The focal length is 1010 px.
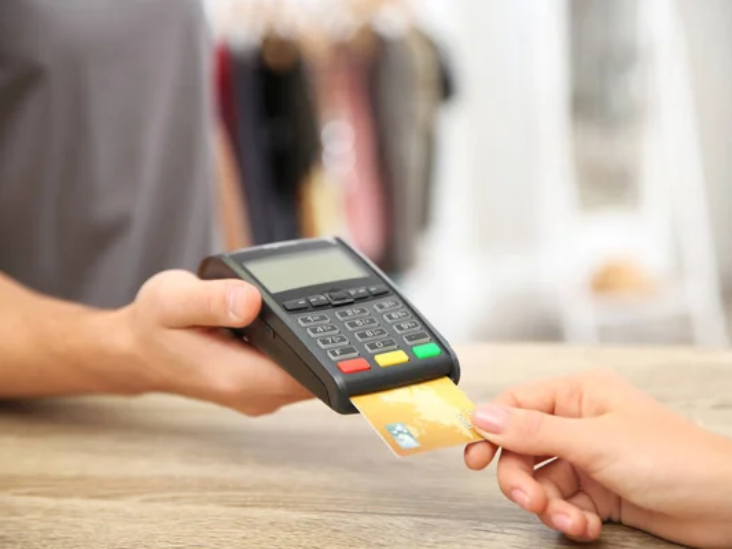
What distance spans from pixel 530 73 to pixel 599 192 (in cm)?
50

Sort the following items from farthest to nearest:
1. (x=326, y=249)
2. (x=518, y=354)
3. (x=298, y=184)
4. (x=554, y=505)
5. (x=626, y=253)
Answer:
(x=626, y=253), (x=298, y=184), (x=518, y=354), (x=326, y=249), (x=554, y=505)

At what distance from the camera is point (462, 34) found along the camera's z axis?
3169 mm

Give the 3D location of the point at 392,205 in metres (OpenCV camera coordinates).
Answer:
(0.06, -0.17, 2.52)

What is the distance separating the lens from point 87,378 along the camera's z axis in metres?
0.78

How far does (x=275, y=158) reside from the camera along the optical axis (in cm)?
234

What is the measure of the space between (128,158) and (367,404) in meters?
0.68

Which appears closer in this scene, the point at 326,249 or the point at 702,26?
the point at 326,249

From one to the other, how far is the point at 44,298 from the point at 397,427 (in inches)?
15.1

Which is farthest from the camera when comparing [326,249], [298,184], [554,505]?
[298,184]

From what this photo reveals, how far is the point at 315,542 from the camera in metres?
0.55

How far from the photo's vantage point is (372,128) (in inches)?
98.2

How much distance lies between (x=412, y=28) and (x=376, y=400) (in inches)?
81.3

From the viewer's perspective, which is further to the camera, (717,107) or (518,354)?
(717,107)

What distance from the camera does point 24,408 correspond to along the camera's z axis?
32.9 inches

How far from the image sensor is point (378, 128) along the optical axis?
2.49m

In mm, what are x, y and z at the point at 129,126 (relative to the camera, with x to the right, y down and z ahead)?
(-268, -167, 1151)

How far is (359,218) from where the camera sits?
8.23 feet

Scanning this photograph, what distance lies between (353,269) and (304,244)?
4 cm

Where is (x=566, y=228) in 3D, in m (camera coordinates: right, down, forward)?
(0.58, -0.13, 2.92)

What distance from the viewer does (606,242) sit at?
2.93 metres

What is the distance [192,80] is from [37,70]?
21cm

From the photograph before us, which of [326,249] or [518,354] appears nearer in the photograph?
[326,249]
